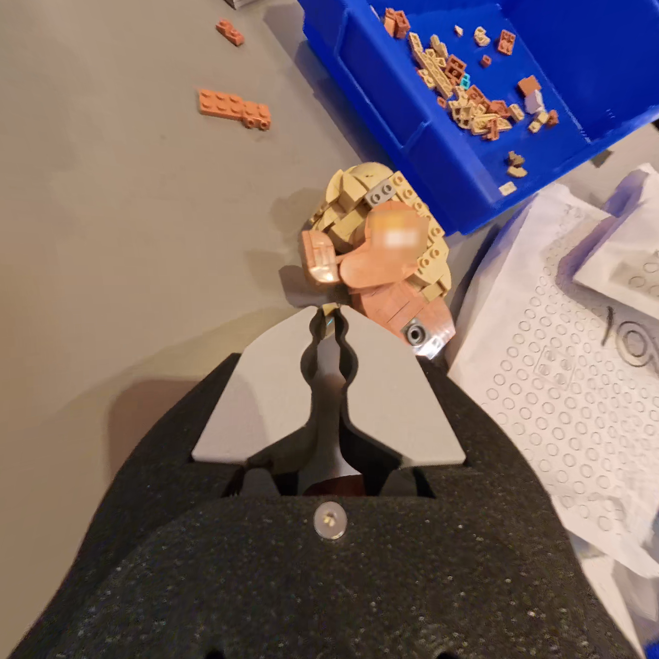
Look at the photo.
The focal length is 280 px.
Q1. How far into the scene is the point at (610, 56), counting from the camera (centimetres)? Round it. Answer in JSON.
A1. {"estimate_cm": 26}

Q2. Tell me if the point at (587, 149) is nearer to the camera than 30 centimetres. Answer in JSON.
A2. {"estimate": true}

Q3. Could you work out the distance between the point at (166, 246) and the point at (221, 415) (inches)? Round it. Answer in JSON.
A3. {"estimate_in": 4}

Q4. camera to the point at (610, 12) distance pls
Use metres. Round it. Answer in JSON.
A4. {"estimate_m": 0.25}

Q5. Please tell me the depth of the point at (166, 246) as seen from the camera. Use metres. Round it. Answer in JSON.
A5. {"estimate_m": 0.14}

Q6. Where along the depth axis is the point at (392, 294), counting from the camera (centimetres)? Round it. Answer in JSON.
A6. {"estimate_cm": 15}

